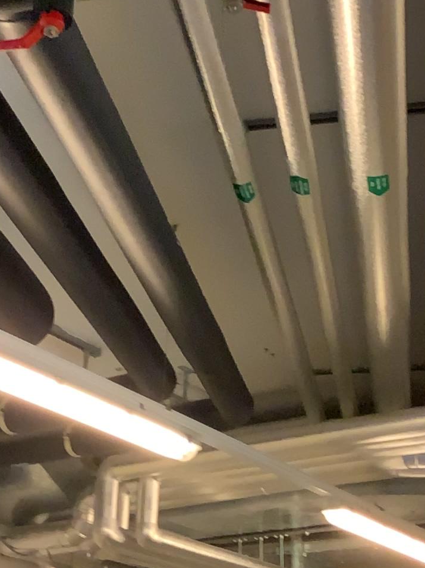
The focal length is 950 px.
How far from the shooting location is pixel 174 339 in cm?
318

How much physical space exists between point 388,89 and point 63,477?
3041 mm

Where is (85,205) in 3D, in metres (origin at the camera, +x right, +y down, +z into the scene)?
(-0.32, -0.20, 2.40)

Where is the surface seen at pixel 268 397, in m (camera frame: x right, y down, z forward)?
(0.25, 0.51, 4.38)

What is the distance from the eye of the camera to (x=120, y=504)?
498 centimetres

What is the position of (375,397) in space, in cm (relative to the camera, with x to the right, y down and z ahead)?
(80, 55, 474)

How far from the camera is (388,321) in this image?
3.81 metres

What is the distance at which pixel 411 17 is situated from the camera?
8.42ft

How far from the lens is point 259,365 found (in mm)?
4344

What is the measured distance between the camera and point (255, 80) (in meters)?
2.48

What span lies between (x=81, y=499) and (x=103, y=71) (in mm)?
3011

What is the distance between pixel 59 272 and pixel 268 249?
46.1 inches

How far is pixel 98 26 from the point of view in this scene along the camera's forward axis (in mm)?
2553

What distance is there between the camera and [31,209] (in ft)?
8.01

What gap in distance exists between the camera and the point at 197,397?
12.0ft
